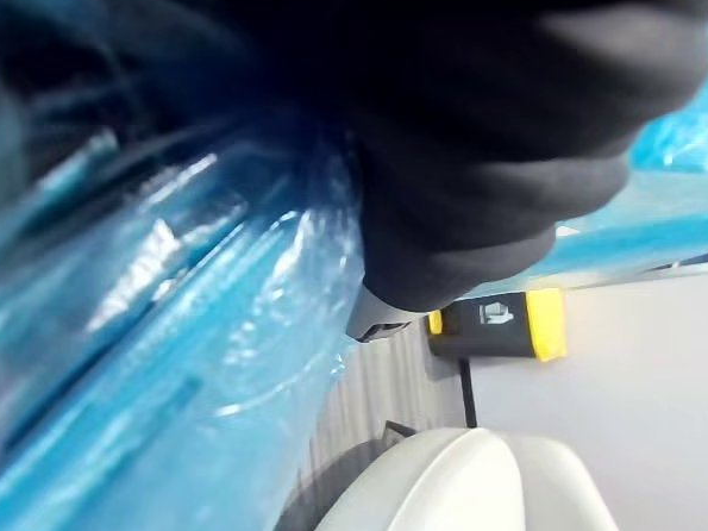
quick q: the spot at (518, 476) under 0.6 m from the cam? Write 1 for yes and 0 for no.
0
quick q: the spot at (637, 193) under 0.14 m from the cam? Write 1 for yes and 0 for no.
1
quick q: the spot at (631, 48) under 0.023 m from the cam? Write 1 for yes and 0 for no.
0
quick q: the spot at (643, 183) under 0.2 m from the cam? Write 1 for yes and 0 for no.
1
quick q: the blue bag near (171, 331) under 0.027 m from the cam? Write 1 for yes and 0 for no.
0
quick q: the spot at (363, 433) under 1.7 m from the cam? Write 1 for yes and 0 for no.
1
